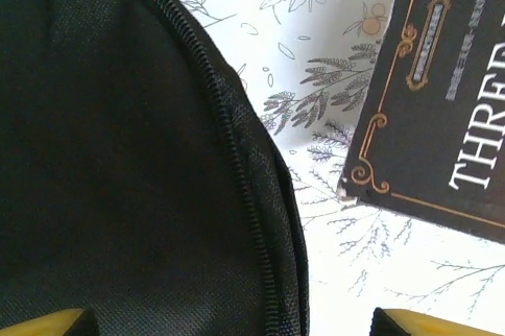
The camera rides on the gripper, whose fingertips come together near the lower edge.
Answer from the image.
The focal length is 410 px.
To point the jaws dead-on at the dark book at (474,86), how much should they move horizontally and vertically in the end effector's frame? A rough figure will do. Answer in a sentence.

You'd move 10 cm right and 4 cm up.

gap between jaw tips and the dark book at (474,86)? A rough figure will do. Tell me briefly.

About 14 cm from the dark book at (474,86).

